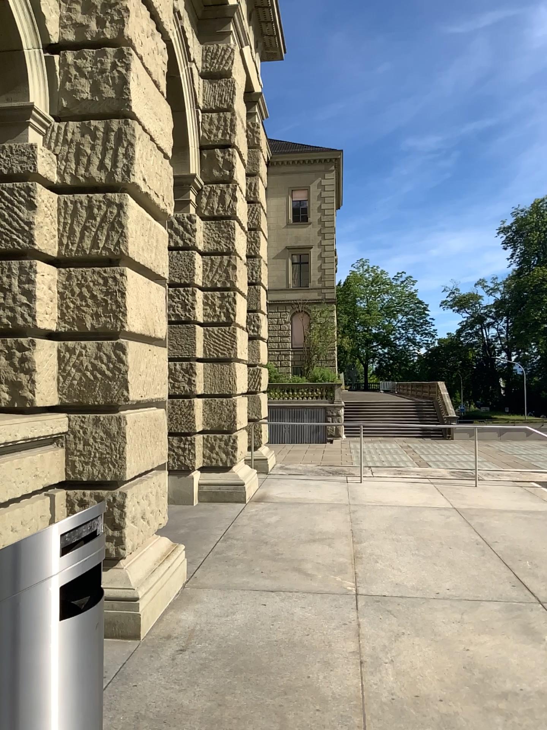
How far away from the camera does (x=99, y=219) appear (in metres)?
4.21

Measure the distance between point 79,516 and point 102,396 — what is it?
6.71ft

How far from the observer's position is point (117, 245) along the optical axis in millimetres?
4195

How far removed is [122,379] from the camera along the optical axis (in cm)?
421

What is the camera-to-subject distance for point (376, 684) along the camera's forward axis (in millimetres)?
3281

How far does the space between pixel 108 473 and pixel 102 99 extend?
2.59m

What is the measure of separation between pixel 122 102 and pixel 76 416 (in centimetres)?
220

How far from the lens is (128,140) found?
422 centimetres

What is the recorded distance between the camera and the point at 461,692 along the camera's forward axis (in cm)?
319

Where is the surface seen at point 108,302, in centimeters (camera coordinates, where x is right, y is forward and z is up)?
(-113, 417, 38)

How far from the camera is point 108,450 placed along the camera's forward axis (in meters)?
4.10

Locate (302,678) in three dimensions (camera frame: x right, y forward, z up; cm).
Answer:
(16, 334, -177)

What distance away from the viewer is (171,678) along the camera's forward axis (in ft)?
11.0

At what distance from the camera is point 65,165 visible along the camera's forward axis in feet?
13.8

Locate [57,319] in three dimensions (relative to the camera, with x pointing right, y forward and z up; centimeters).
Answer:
(-146, 412, 26)

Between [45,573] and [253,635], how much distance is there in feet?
8.09
